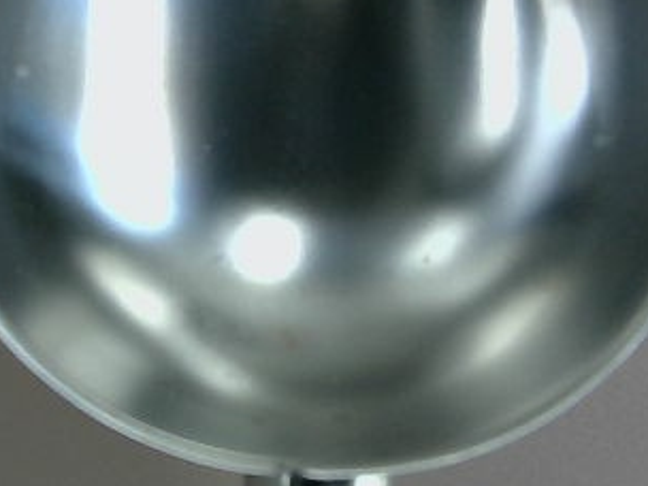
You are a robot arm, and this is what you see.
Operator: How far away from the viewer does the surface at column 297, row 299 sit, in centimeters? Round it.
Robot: Approx. 14 cm
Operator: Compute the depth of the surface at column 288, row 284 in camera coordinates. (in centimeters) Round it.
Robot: Approx. 14 cm
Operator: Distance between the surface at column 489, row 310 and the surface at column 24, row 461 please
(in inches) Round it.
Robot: Approx. 10 in
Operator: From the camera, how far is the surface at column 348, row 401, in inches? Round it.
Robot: Approx. 5 in
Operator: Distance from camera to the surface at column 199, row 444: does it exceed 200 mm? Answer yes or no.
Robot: No
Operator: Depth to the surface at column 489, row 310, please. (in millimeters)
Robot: Approx. 143 mm
